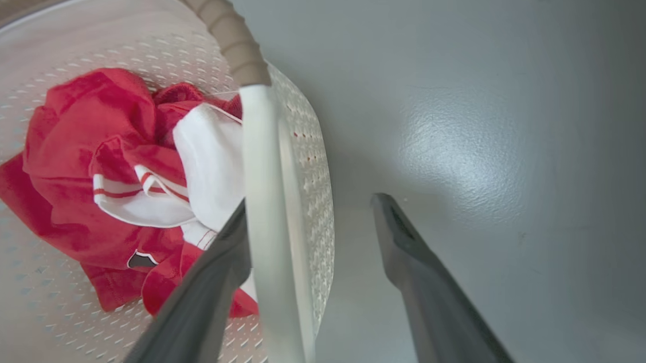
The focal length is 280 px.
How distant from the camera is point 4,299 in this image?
0.20m

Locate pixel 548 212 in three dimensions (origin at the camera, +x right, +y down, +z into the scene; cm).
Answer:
(14.8, 2.0, 18.8)

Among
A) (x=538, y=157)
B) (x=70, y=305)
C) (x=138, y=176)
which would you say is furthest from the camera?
(x=70, y=305)

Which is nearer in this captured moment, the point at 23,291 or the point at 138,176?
the point at 138,176

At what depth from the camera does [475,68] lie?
186mm

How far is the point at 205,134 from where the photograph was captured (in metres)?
0.16

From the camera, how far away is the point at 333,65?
0.685 feet

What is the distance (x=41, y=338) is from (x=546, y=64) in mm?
411

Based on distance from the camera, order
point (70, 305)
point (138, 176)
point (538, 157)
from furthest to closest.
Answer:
point (70, 305) → point (538, 157) → point (138, 176)

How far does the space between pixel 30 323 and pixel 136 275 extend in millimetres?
83

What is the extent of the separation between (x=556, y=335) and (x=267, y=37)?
301 mm

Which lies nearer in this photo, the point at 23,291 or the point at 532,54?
the point at 532,54

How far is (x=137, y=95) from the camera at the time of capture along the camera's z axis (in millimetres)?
176

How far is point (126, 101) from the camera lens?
17.5 centimetres

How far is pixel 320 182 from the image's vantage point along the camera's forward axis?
0.580 feet

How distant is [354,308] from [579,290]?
0.16 m

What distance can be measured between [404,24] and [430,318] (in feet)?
0.63

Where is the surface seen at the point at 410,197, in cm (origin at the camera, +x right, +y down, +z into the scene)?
(6.4, 1.2, 21.2)

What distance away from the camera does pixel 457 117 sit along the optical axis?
19.4cm

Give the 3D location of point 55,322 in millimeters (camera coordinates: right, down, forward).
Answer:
(-222, 117, 211)

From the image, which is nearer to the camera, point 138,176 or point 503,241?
point 138,176

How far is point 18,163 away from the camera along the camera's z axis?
0.19 metres

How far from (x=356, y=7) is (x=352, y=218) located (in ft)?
0.51
